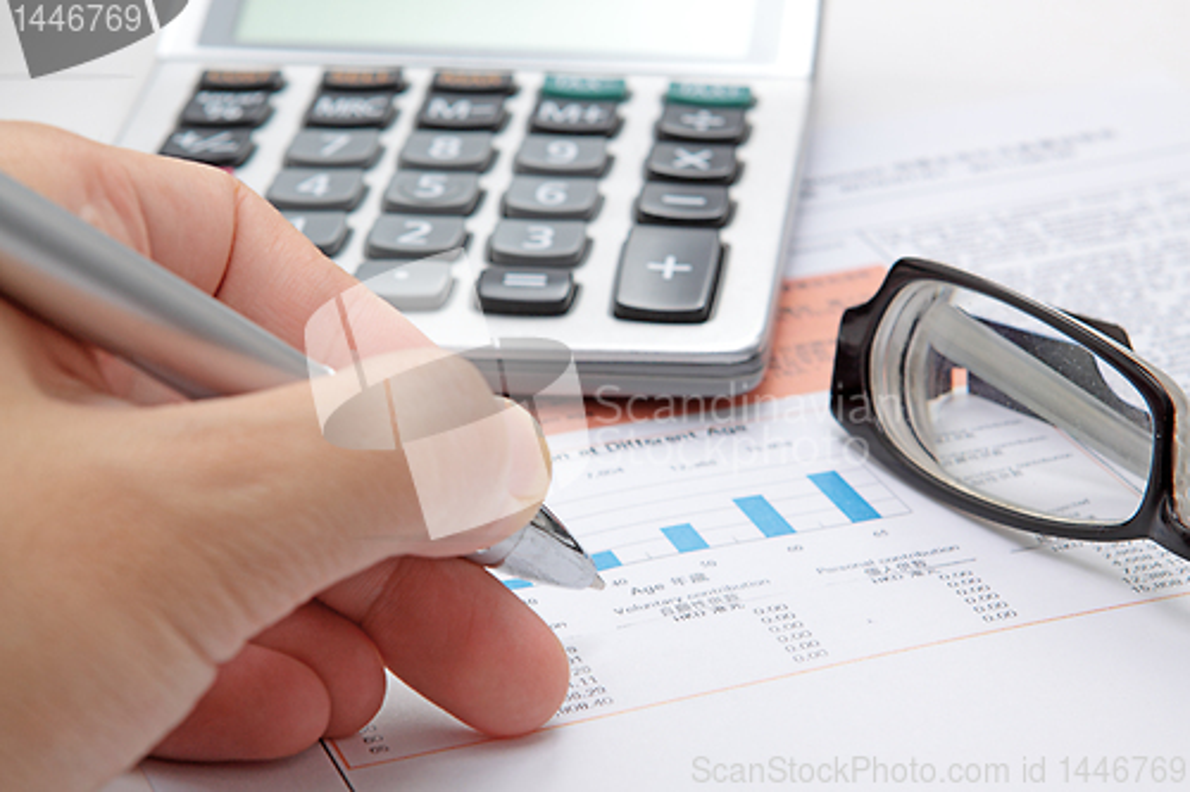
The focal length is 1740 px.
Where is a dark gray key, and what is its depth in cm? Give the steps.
Position in the image: (539, 243)
Edge pixels: (489, 243), (586, 243)
Size in pixels = 586 - 489 = 97 px
Real size ≈ 1.4 cm
Distance = focal length × real size / size in pixels = 1740 × 1.4 / 97 = 25.1 cm
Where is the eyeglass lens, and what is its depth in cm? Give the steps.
Position in the image: (1010, 407)
Edge pixels: (879, 327), (1143, 488)
Size in pixels = √((1143 - 879)² + (488 - 327)²) = 309 px
Real size ≈ 4.2 cm
Distance = focal length × real size / size in pixels = 1740 × 4.2 / 309 = 23.7 cm
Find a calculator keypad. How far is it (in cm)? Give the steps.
Position in the image: (458, 181)
Edge pixels: (172, 134), (729, 220)
Size in pixels = √((729 - 172)² + (220 - 134)²) = 564 px
Real size ≈ 8.8 cm
Distance = focal length × real size / size in pixels = 1740 × 8.8 / 564 = 27.1 cm
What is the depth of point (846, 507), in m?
0.228
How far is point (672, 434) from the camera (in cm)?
24.4
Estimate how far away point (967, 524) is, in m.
0.225
